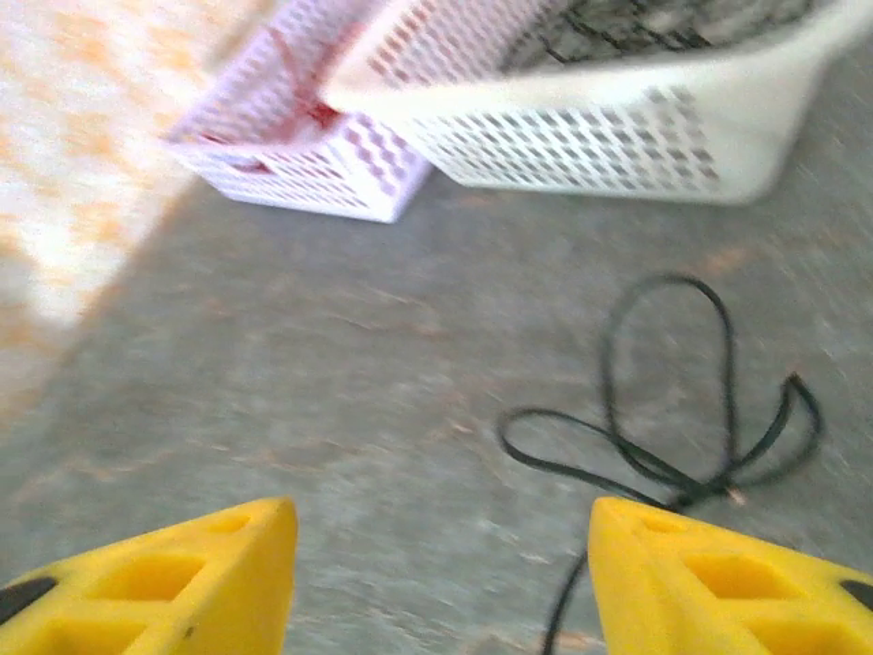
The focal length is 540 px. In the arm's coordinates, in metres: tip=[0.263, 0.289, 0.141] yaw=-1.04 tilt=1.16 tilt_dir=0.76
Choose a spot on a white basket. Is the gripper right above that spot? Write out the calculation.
White basket: pixel (689, 126)
Spot straight below the gripper: (619, 625)
Offset right in the image ≈ 0.075 m
Offset up in the image ≈ 0.161 m
Image right, in the arm's axes = (cos(yaw), sin(yaw)) = (cos(-1.04), sin(-1.04)) = (0.506, -0.862)
Image up, in the arm's axes = (-sin(yaw), cos(yaw)) = (0.862, 0.506)
Move = offset right · image right + offset up · image up = 0.075 · (0.506, -0.862) + 0.161 · (0.862, 0.506) = (0.177, 0.017) m
Target = tip + move = (0.263, 0.289) + (0.177, 0.017) = (0.440, 0.306) m
Distance to move = √(0.177² + 0.017²) = 0.178 m
Lined up (within 0.02 m)? 0.178 ≥ 0.02, so no
